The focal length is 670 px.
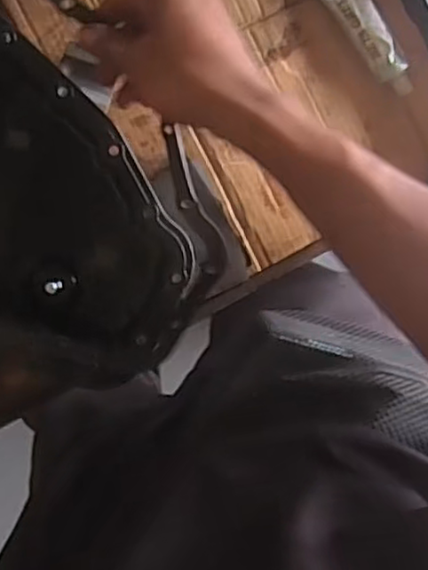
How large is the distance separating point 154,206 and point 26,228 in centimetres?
11.6

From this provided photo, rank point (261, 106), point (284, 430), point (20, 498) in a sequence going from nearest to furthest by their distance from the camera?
point (261, 106), point (284, 430), point (20, 498)

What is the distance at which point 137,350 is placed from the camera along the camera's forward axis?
1.688 ft

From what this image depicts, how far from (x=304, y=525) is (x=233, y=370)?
0.188 metres

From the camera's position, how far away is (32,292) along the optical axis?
54.7 centimetres

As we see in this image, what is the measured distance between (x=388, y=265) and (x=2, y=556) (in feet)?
1.245

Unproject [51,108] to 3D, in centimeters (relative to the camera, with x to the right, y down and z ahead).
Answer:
(-13.0, -14.1, 51.4)

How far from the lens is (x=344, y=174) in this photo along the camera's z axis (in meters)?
0.373

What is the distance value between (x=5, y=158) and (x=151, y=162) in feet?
0.399

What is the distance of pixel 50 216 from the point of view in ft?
1.767

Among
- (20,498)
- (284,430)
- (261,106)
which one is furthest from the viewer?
(20,498)

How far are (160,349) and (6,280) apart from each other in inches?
5.68

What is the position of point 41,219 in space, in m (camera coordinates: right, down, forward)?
(-0.143, -0.054, 0.539)

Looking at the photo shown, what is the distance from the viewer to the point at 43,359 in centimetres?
50.7

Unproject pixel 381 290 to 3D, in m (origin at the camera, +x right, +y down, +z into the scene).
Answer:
(0.096, 0.003, 0.394)

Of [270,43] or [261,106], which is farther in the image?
[270,43]

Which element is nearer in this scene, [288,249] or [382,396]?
[382,396]

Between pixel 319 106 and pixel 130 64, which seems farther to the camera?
pixel 319 106

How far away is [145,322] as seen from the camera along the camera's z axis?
521 mm

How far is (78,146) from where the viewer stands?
1.712 ft

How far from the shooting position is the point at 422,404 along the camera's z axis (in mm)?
460

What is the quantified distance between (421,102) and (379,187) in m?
0.276

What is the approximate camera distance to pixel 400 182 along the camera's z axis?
1.216 ft
